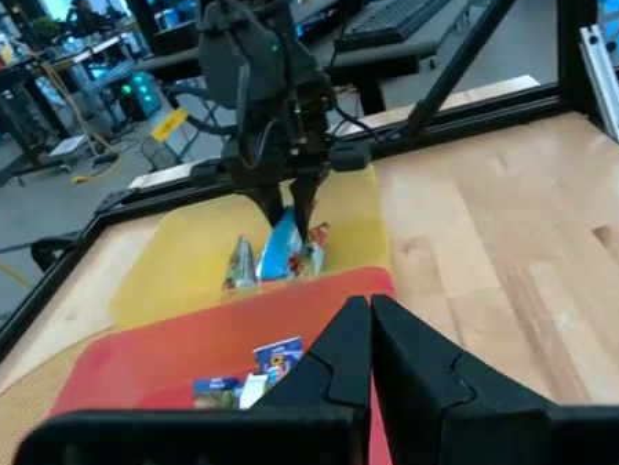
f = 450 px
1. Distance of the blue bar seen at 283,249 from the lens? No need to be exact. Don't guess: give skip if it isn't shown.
446 mm
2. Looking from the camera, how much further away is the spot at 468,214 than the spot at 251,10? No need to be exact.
114 mm
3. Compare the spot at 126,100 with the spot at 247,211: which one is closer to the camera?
the spot at 247,211
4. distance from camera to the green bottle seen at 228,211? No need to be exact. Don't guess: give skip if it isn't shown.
skip
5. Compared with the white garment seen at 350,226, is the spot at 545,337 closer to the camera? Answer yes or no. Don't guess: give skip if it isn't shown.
skip
